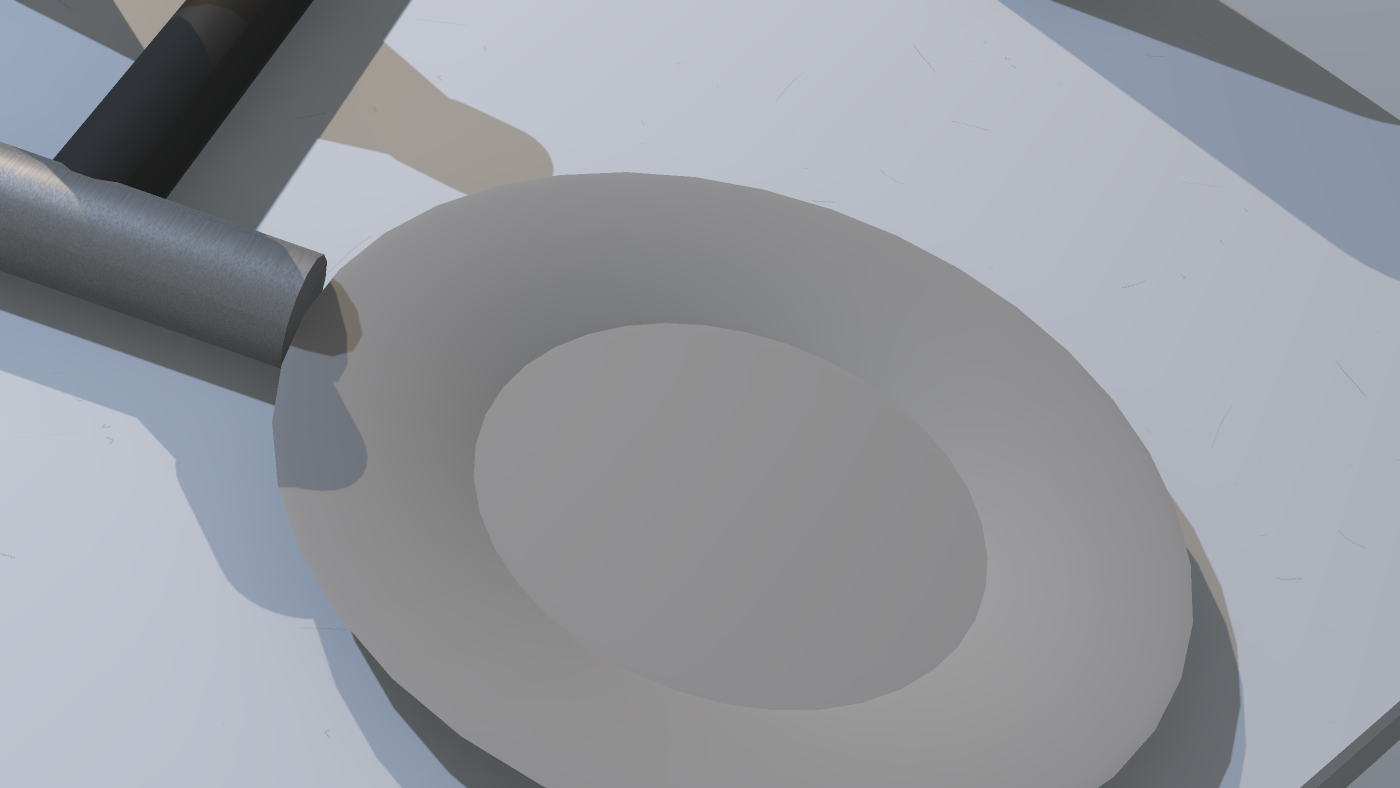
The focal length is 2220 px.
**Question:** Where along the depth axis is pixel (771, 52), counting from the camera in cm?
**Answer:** 64.0

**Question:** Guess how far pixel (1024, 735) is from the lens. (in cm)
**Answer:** 45.4

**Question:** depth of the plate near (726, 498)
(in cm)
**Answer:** 49.5

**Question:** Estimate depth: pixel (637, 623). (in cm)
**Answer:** 46.1

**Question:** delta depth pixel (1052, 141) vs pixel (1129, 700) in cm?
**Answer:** 17.7

